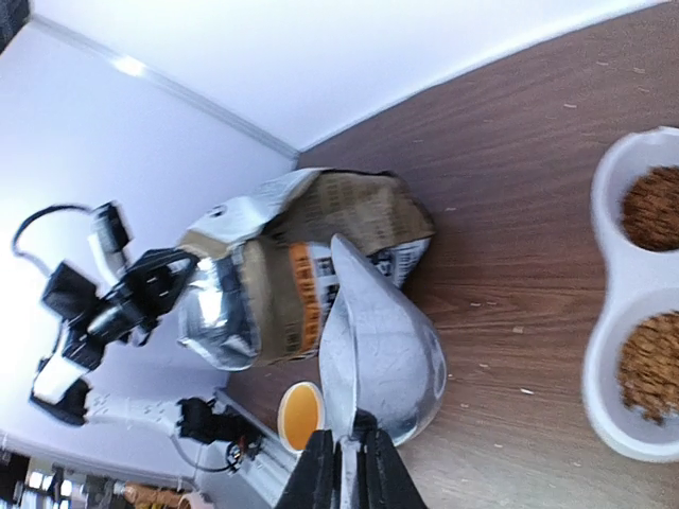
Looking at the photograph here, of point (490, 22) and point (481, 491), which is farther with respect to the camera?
point (490, 22)

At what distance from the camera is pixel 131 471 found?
69.8 cm

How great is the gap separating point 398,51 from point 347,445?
2.287ft

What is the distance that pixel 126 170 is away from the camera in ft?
2.558

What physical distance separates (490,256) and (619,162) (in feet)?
0.631

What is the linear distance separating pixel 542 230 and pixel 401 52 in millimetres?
450

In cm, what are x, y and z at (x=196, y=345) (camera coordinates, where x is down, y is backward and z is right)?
(9.6, -34.2, -15.3)

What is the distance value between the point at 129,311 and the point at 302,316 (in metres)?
0.198

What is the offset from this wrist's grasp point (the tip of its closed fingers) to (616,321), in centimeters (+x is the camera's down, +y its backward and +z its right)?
(0.3, -14.2, 22.2)

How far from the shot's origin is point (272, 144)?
40.82 inches

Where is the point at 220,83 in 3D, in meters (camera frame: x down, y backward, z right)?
(-0.444, -0.835, -0.327)

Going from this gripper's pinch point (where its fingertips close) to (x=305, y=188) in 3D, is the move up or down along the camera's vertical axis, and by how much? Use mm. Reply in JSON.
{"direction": "up", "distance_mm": 122}

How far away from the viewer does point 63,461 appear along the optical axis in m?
0.589

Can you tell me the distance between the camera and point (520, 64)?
18.87 inches

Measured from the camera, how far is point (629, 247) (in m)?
0.240

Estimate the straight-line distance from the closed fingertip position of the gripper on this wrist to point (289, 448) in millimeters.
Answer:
351

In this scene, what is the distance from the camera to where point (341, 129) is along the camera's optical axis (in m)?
0.883

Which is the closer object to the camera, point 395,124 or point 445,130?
point 445,130

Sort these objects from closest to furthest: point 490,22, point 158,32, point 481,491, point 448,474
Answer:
point 481,491 → point 448,474 → point 490,22 → point 158,32

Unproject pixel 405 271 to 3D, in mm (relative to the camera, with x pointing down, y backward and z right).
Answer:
(25, -457, 78)

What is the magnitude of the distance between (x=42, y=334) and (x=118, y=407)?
29.6cm

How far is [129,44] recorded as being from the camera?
715 mm

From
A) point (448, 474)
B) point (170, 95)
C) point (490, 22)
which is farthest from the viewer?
point (170, 95)

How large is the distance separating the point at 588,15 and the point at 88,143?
107.9 cm

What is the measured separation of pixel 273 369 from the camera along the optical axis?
705 mm

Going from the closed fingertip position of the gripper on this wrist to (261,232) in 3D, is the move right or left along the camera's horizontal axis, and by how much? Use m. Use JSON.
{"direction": "left", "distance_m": 0.079}

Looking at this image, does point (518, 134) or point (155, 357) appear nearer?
point (518, 134)
